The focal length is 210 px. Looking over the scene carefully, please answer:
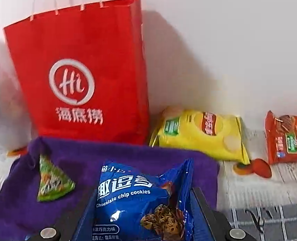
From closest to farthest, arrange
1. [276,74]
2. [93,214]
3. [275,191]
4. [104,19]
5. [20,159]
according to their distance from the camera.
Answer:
[93,214] → [104,19] → [275,191] → [20,159] → [276,74]

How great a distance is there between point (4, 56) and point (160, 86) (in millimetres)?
357

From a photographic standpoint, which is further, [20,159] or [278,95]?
[278,95]

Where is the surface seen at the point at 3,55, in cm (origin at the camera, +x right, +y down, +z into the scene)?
(-32.0, -15.2, 38.0)

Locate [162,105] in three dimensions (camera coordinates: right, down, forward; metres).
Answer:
(0.030, -0.032, 0.458)

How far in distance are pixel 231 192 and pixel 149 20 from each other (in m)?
0.33

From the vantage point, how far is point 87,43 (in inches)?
11.05

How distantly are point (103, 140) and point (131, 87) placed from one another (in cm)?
12.5

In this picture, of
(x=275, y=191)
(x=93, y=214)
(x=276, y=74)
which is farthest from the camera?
(x=276, y=74)

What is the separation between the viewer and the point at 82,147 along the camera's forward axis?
1.270 ft

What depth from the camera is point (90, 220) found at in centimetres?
8.7

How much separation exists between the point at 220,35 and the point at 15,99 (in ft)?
1.40

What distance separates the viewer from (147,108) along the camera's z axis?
0.42m

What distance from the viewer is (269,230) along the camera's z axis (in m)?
0.25

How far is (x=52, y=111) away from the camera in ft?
1.21

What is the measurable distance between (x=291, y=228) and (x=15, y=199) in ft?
1.49

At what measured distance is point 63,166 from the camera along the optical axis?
1.229ft

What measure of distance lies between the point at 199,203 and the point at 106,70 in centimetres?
25.5

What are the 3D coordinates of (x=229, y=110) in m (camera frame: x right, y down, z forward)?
(0.178, -0.025, 0.445)

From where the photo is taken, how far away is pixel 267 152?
0.40 metres

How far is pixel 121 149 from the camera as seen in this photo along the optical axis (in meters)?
0.37

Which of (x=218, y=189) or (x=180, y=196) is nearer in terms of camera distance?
(x=180, y=196)
